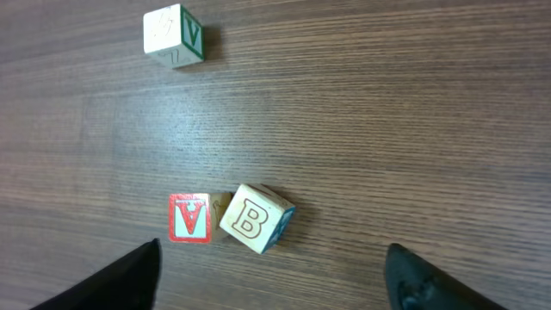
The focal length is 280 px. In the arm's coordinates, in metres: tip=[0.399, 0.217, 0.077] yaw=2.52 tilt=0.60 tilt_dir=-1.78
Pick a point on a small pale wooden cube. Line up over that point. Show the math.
Small pale wooden cube: pixel (195, 209)
Going straight down, the gripper lands at: (309, 224)
Offset right in the picture ≈ -0.065 m
Offset up in the picture ≈ 0.010 m
Picture right, in the arm's axes = (cos(yaw), sin(yaw)) = (cos(2.52), sin(2.52)) = (-0.813, 0.582)
Picture up, in the arm's axes = (-sin(yaw), cos(yaw)) = (-0.582, -0.813)
Move = offset right × picture right + offset up × picture up = -0.065 × (-0.813, 0.582) + 0.010 × (-0.582, -0.813) = (0.047, -0.046) m
Goal = tip + move = (0.399, 0.217) + (0.047, -0.046) = (0.446, 0.171) m
Distance to move = √(0.047² + (-0.046)²) = 0.066 m
Already lined up (within 0.02 m)? 0.066 ≥ 0.02, so no
